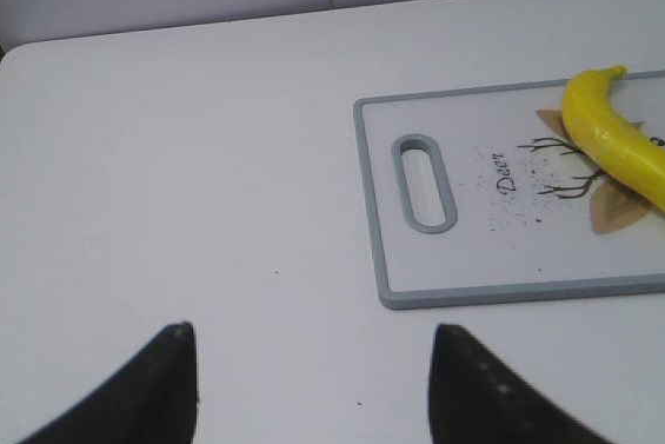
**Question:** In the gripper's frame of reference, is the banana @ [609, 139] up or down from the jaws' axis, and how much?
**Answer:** 2.9 centimeters down

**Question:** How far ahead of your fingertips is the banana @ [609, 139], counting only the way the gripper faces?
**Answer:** 32.8 centimeters

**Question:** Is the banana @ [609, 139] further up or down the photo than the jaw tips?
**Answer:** up

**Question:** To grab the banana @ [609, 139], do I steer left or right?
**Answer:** right

